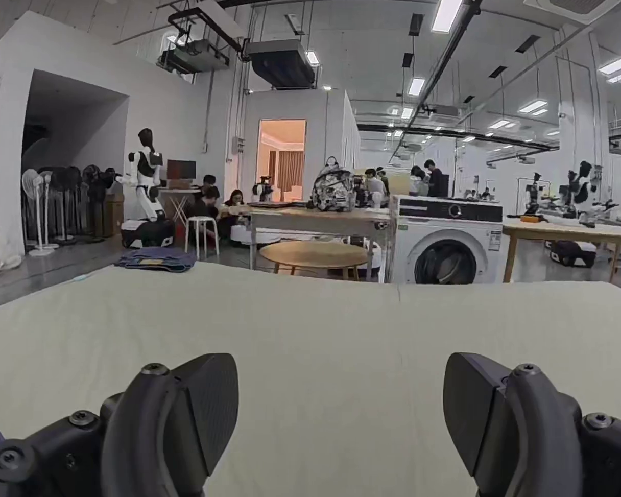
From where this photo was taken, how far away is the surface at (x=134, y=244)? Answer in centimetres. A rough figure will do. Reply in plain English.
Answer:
The surface at (x=134, y=244) is at a depth of 333 cm.
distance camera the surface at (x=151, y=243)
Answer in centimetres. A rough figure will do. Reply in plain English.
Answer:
The camera sees the surface at (x=151, y=243) at a depth of 331 cm.
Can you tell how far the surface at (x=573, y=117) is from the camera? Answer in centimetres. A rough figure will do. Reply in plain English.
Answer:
Measured from the camera, the surface at (x=573, y=117) is 408 cm away.
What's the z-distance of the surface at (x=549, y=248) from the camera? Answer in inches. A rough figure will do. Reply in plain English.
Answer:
The depth of the surface at (x=549, y=248) is 142 in.
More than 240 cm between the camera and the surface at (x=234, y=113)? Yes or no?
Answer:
yes
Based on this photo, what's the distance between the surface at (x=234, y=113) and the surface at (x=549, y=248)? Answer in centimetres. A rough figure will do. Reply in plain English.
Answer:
Measured in 3D, the distance from the surface at (x=234, y=113) to the surface at (x=549, y=248) is 665 cm.
